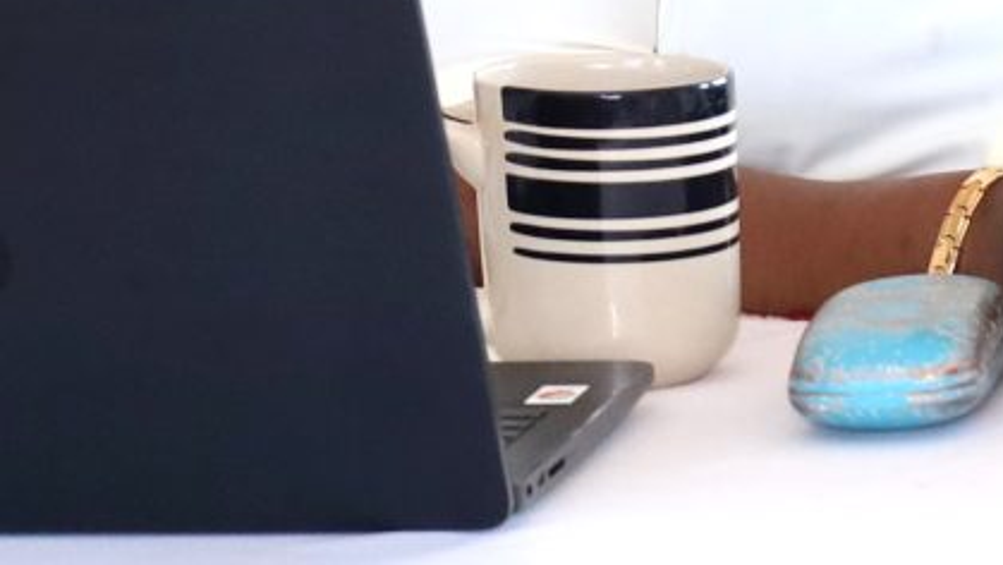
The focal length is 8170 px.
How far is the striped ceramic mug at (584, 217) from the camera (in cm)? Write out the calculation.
Opposite edges: (654, 54), (656, 387)
Actual size ≈ 9.6 cm
Size in pixels = √((656 - 654)² + (387 - 54)²) = 333 px
Depth = focal length × actual size / size in pixels = 8170 × 9.6 / 333 = 235.5 cm
